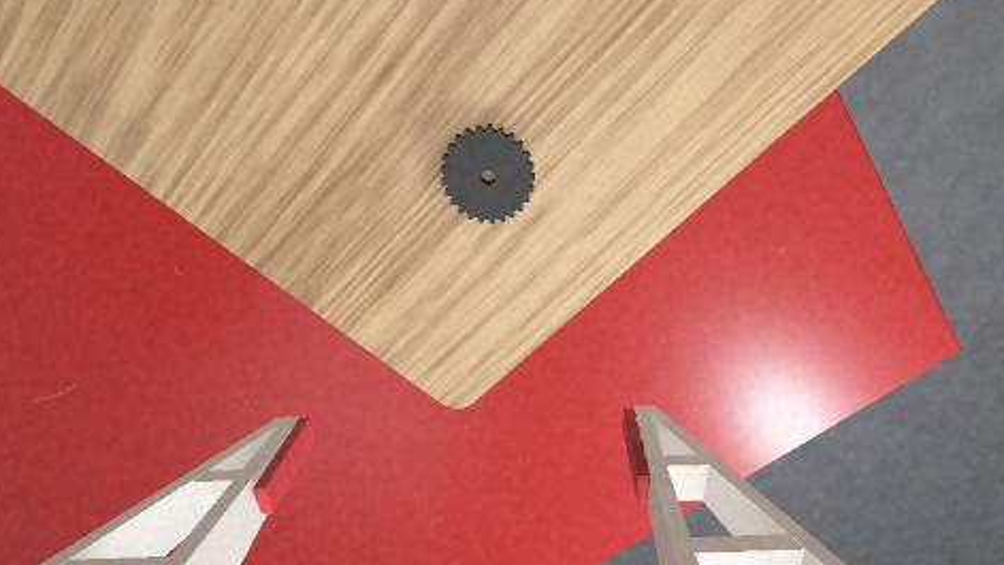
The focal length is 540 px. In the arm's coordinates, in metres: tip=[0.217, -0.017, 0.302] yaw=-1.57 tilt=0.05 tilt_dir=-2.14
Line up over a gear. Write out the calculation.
Gear: pixel (480, 158)
Going straight down, the gripper lands at: (500, 168)
Error right in the image ≈ -0.010 m
Error up in the image ≈ 0.006 m
Image right, in the arm's axes = (cos(yaw), sin(yaw)) = (cos(-1.57), sin(-1.57)) = (0.001, -1.000)
Image up, in the arm's axes = (-sin(yaw), cos(yaw)) = (1.000, 0.001)
Move = error right × image right + error up × image up = -0.010 × (0.001, -1.000) + 0.006 × (1.000, 0.001) = (0.006, 0.010) m
New position = tip + move = (0.217, -0.017) + (0.006, 0.010) = (0.223, -0.007) m
Distance to move = √(0.006² + 0.010²) = 0.012 m
Lined up before the move (within 0.02 m)? 0.012 < 0.02, so yes
